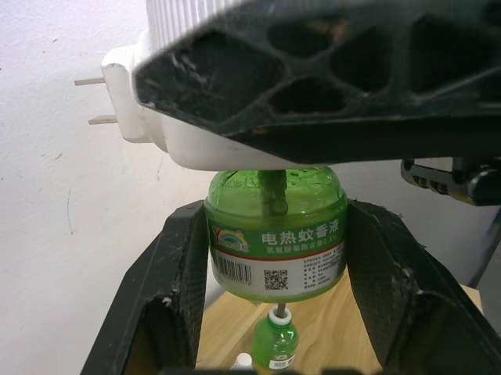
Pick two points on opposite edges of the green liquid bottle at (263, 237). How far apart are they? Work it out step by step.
True size ≈ 3.8 cm
Opposite edges: (209, 240), (345, 233)
Apparent size = √((345 − 209)² + (240 − 233)²) = 136 px
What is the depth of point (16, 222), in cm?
25.2
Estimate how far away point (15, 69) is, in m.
0.23
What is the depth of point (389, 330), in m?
0.07
